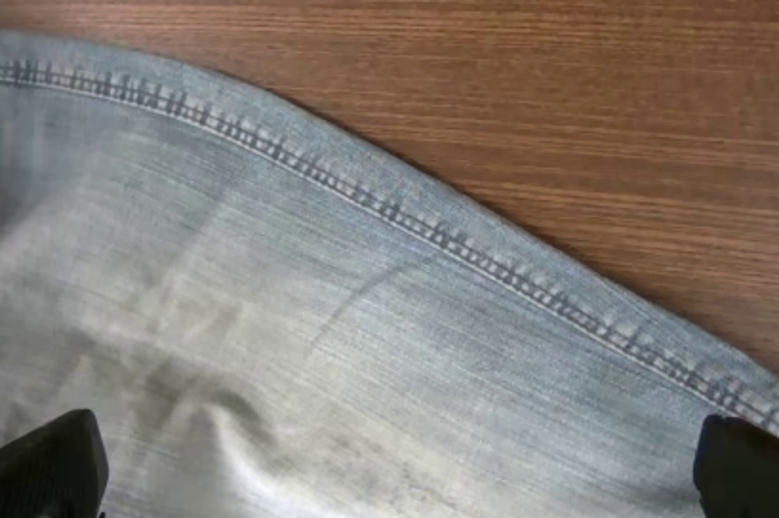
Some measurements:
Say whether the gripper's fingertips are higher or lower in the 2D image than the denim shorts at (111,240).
Lower.
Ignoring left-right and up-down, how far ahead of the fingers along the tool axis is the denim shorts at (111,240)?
161 mm.
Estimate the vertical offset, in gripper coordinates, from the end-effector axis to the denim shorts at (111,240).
Down: 47 mm.
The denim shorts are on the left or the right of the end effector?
Left.
